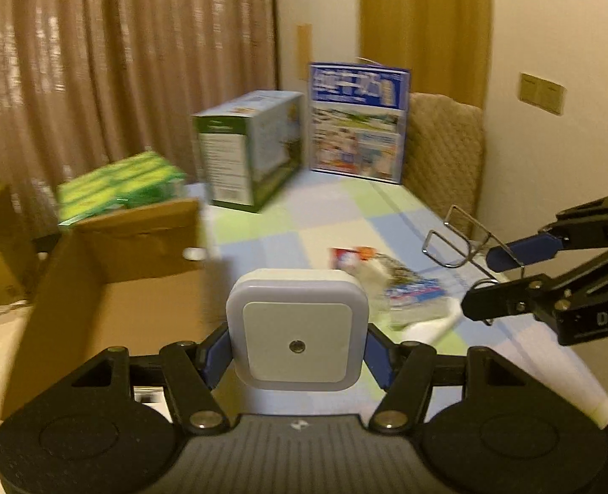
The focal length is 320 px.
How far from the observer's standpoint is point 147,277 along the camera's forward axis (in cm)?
47.3

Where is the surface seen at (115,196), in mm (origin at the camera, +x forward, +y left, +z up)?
(514, 354, 96)

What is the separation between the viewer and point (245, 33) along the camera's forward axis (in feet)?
4.098

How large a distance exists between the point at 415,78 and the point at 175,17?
1.089m

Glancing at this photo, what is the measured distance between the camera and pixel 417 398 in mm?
67

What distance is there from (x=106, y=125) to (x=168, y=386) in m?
1.539

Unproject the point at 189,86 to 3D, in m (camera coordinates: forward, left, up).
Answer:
(1.270, 0.530, 0.749)

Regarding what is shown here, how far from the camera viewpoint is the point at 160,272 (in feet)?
1.553

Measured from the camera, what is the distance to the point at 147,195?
54.2 centimetres

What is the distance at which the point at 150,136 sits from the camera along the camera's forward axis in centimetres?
134.2

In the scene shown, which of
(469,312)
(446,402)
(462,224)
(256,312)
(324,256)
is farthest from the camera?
(462,224)

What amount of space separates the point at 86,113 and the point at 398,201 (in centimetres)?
145.2

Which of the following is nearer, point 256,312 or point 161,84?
point 256,312

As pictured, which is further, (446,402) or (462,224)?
(462,224)

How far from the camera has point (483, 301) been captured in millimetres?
148

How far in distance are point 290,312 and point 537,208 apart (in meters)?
0.993

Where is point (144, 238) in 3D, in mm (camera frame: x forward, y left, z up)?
(431, 239, 13)

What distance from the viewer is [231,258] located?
522mm

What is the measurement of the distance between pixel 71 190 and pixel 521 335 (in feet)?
2.892

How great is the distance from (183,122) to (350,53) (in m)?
0.968

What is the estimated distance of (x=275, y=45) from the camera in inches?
49.88

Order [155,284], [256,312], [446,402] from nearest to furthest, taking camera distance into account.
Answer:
[256,312] < [446,402] < [155,284]

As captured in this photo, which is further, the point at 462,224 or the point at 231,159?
the point at 462,224
